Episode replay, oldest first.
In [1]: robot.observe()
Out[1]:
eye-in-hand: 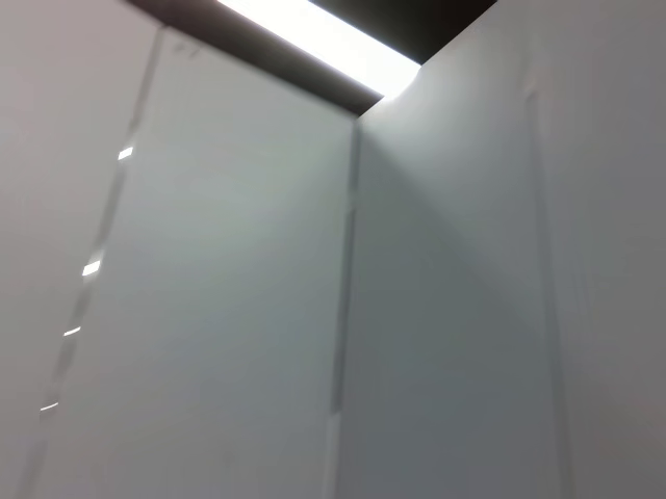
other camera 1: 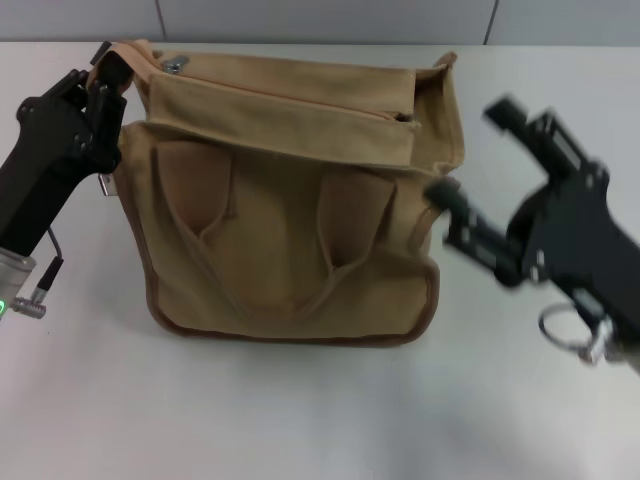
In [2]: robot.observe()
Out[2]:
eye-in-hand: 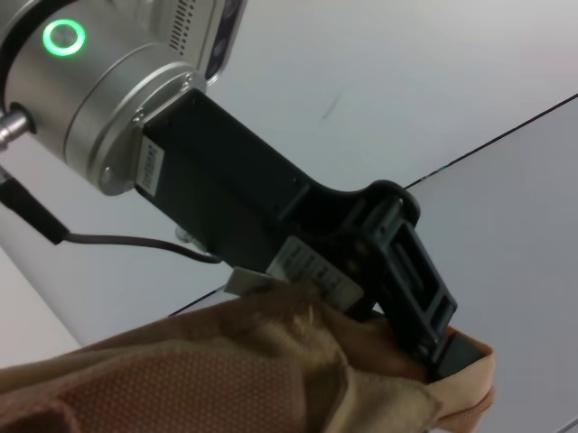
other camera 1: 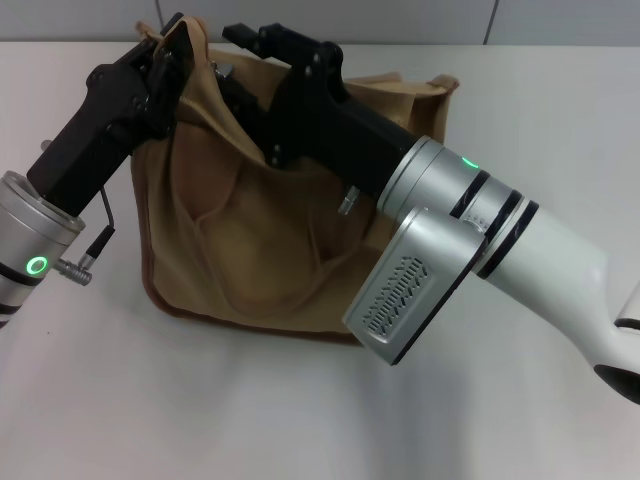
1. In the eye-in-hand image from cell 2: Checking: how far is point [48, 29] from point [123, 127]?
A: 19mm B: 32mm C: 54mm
B: 32mm
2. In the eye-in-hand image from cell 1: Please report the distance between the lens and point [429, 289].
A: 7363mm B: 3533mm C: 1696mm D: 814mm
D: 814mm
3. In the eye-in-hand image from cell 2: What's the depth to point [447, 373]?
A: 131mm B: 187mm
A: 131mm
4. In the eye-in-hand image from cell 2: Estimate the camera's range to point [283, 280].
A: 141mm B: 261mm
A: 141mm
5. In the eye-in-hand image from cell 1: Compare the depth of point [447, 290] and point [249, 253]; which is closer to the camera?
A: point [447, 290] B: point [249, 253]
A: point [447, 290]
